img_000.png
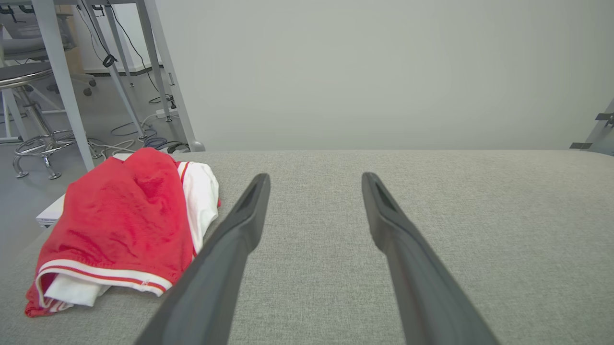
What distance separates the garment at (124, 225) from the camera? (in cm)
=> 23.3 centimeters
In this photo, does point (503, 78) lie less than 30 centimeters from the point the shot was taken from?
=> no
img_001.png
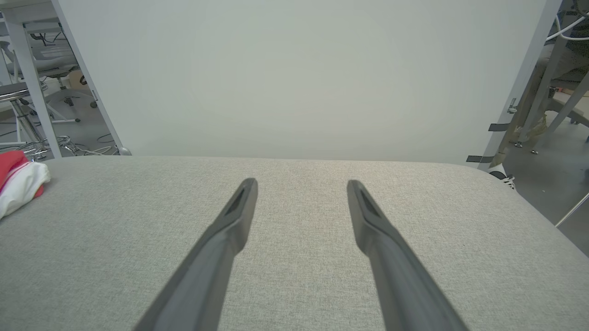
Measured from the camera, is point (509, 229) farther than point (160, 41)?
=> no
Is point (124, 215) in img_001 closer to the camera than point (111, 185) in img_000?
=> no
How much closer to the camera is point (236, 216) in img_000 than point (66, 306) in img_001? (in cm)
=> 13.6 centimeters
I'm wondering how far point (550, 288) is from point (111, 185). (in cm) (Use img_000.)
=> 46.7 centimeters
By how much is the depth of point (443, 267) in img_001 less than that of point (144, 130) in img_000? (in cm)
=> 114.7 centimeters
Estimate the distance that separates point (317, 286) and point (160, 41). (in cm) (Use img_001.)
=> 68.6 centimeters
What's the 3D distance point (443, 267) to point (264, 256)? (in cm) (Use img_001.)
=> 20.1 centimeters
